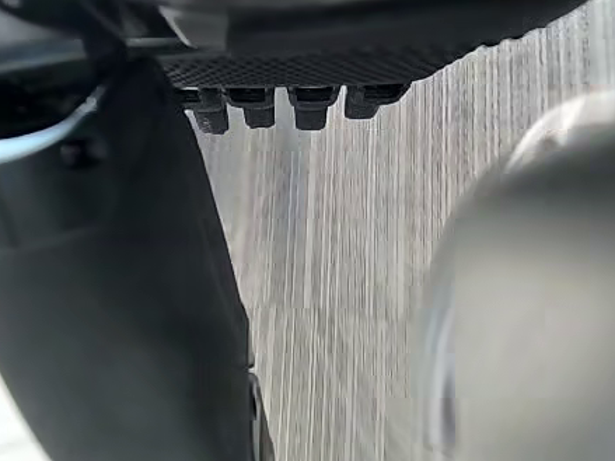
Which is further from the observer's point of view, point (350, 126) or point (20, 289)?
point (350, 126)

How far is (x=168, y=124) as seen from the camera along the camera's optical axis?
0.058 m

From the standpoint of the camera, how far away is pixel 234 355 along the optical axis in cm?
7.5

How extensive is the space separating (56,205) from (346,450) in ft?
2.469

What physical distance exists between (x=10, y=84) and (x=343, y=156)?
72.6 cm

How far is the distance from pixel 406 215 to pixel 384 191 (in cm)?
5.7

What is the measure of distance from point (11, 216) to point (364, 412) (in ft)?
2.362

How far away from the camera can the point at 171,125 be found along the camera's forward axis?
59 millimetres

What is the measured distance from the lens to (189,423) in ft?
0.217

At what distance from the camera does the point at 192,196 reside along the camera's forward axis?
0.206ft

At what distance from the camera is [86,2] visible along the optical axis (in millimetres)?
47

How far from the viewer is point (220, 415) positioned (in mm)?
71

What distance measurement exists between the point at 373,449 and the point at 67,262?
0.727 metres

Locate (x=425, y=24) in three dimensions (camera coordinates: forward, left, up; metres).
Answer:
(0.058, -0.016, 0.029)

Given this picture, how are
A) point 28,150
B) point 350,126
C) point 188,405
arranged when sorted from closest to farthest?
point 28,150 < point 188,405 < point 350,126

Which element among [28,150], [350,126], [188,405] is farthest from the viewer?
[350,126]

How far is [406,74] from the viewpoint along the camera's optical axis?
93 millimetres

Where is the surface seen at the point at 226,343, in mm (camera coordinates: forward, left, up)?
(71, 14, -19)

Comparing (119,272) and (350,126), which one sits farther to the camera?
(350,126)

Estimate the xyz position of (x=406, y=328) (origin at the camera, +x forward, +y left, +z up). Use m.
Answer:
(0.671, -0.151, -0.149)

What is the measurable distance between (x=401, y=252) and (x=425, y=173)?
0.133m

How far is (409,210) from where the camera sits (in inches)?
27.06
